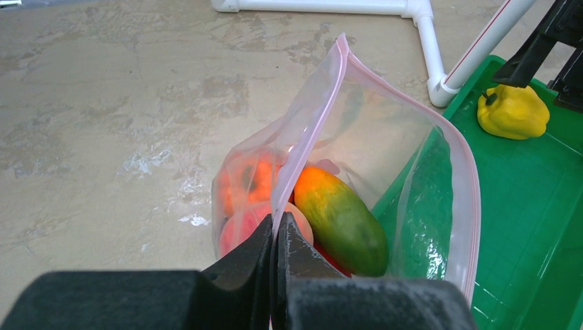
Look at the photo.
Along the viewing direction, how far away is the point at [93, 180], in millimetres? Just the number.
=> 412
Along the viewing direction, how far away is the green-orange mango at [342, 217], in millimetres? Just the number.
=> 240
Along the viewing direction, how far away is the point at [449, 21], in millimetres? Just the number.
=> 555
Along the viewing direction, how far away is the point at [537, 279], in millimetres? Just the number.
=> 388
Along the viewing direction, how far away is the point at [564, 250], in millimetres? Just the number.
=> 392
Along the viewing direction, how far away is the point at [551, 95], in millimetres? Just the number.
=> 427
